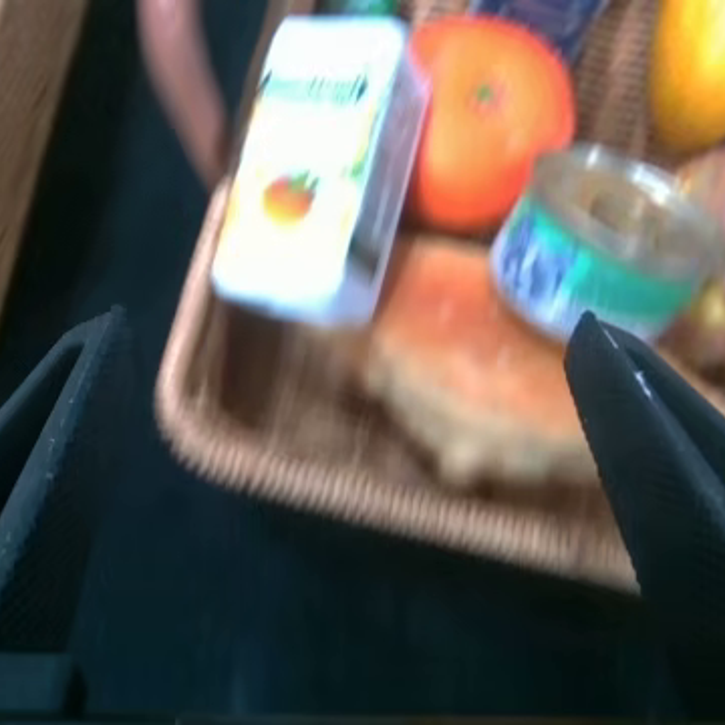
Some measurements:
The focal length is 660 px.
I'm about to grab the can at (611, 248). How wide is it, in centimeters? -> That'd be about 5.9 centimeters.
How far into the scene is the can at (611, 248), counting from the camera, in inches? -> Maybe 7.4 inches.
